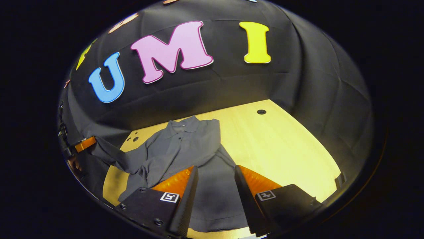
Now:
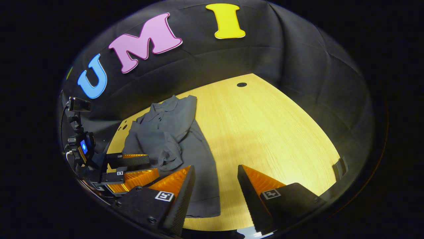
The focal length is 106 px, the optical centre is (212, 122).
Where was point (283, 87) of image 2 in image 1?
[296, 115]
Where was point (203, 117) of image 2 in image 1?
[228, 143]
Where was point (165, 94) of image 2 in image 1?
[183, 112]
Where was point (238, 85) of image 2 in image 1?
[258, 112]
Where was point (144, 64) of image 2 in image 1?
[170, 77]
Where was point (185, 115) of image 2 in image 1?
[212, 139]
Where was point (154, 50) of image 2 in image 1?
[183, 64]
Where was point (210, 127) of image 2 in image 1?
[239, 154]
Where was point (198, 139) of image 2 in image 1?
[229, 165]
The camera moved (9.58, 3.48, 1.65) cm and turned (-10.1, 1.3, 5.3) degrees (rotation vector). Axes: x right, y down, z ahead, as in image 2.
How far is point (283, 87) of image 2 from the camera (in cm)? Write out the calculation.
Match in image 1: (296, 115)
Lens distortion: too large to triangulate
Estimated depth ≈ 55.6 cm
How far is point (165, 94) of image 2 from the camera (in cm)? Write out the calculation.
Match in image 1: (183, 112)
Lens distortion: too large to triangulate
Estimated depth ≈ 59.3 cm
